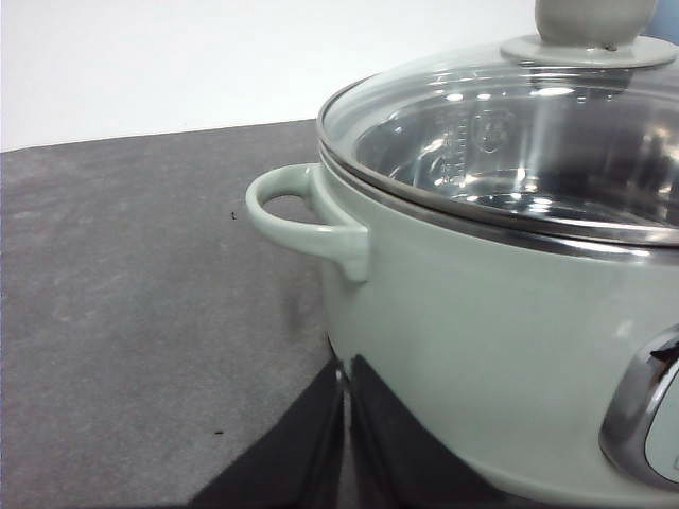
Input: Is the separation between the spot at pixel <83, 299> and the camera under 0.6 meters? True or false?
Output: True.
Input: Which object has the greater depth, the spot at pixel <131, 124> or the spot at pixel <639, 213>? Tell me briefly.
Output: The spot at pixel <131, 124>, by depth.
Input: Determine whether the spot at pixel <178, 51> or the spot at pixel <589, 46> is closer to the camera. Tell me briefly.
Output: The spot at pixel <589, 46> is nearer.
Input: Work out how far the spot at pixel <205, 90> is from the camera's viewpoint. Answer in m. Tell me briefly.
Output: 0.673 meters or so.
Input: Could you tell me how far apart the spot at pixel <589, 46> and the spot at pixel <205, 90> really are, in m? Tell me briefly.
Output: They're about 0.583 meters apart.
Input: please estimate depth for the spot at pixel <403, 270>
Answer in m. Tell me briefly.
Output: Close to 0.172 meters.
